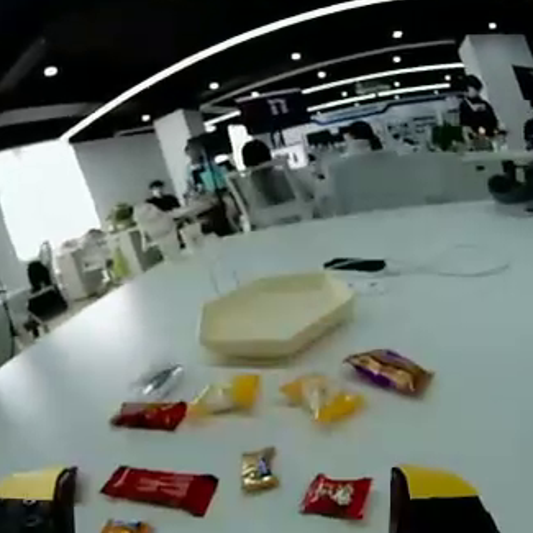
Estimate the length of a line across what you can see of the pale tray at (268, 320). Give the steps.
Physical span: about 20.2 cm
Edges: (200, 328), (351, 307)
Span in pixels = sqrt((351 - 200)^2 + (328 - 307)^2) = 152 px
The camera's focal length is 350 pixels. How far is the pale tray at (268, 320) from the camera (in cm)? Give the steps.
Distance = focal length * physical span / span in pixels = 350 * 20.2 / 152 = 46.5 cm
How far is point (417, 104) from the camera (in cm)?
471.1
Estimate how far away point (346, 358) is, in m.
0.32
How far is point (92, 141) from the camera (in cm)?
516.2
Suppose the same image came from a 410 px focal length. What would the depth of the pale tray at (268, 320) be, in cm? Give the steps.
Distance = focal length * physical span / span in pixels = 410 * 20.2 / 152 = 54.5 cm
